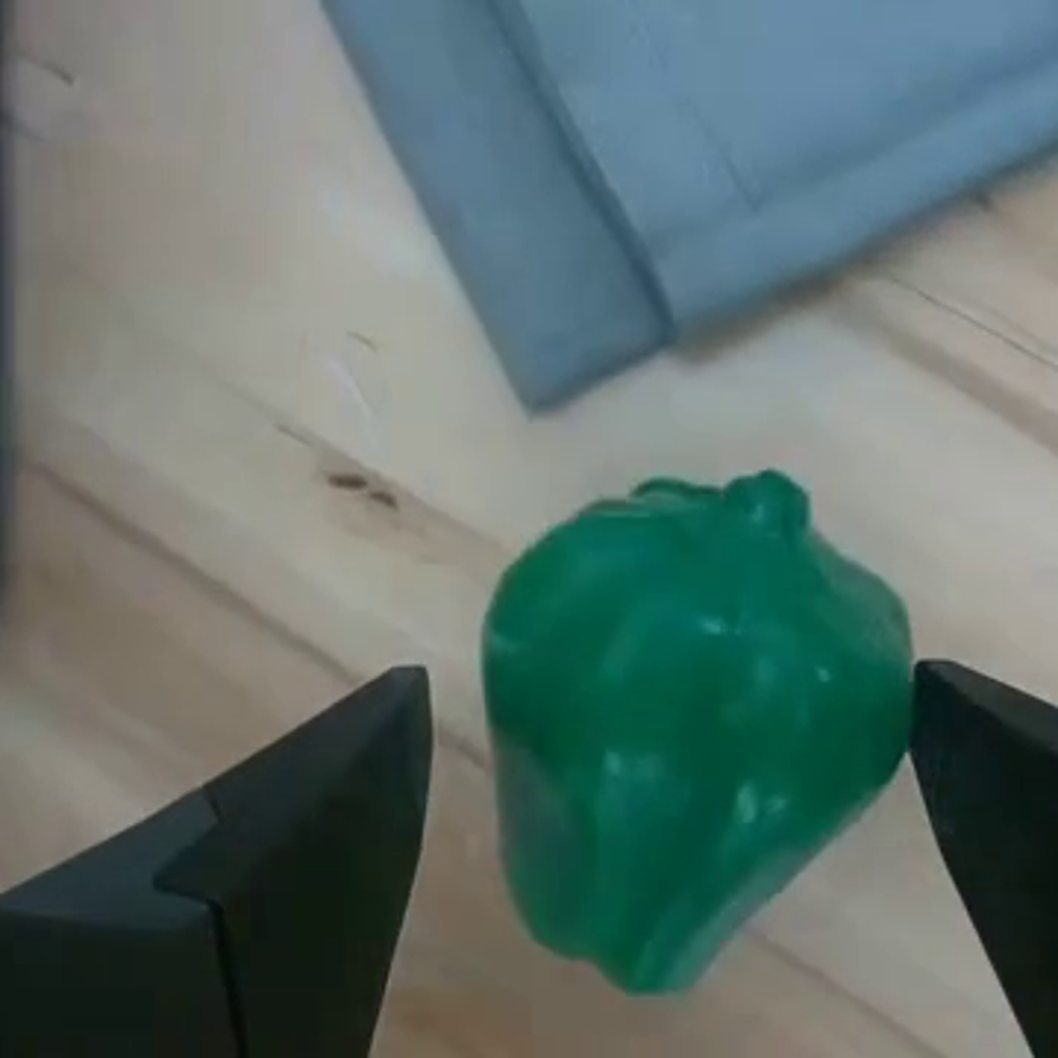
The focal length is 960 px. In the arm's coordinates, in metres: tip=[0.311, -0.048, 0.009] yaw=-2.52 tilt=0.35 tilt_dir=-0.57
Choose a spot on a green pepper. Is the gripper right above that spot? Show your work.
Green pepper: at (695, 762)
Where the gripper would land: (674, 694)
Error right in the image ≈ 0.002 m
Error up in the image ≈ -0.002 m
Image right, in the arm's axes = (cos(yaw), sin(yaw)) = (cos(-2.52), sin(-2.52)) = (-0.813, -0.582)
Image up, in the arm's axes = (-sin(yaw), cos(yaw)) = (0.582, -0.813)
Move = error right × image right + error up × image up = 0.002 × (-0.813, -0.582) + (-0.002) × (0.582, -0.813) = (-0.003, 0.000) m
Target = tip + move = (0.311, -0.048) + (-0.003, 0.000) = (0.308, -0.048) m
Distance to move = √((-0.003)² + 0.000²) = 0.003 m
Lined up (within 0.02 m)? 0.003 < 0.02, so yes
